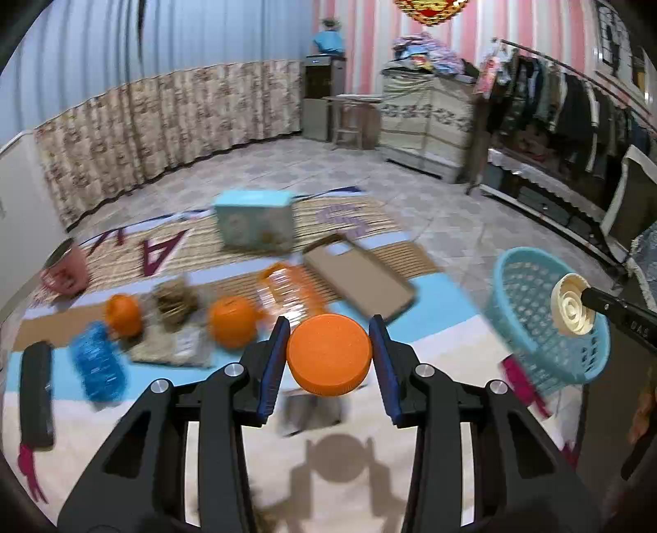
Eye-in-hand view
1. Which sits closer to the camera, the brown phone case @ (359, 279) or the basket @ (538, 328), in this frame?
The brown phone case.
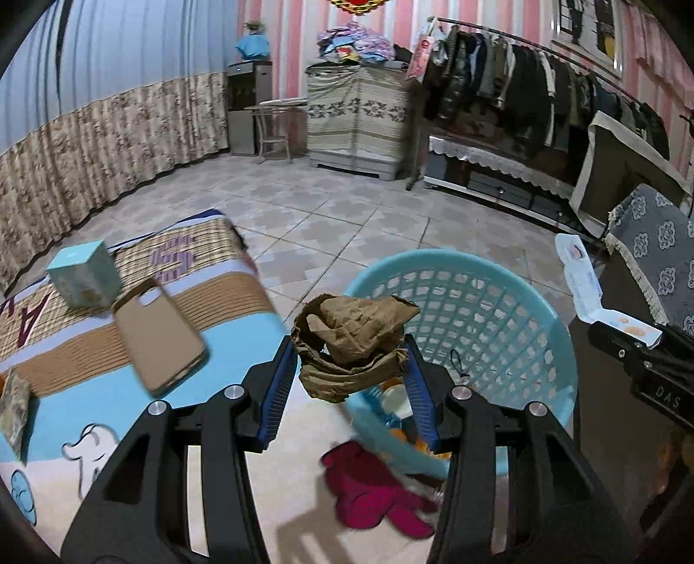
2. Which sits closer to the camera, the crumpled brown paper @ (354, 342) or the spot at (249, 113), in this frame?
The crumpled brown paper @ (354, 342).
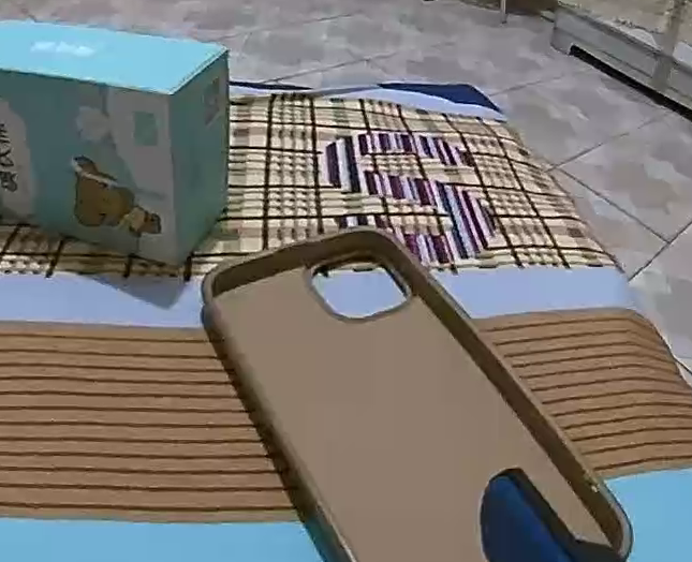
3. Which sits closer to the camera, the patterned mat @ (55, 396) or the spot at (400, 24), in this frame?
The patterned mat @ (55, 396).
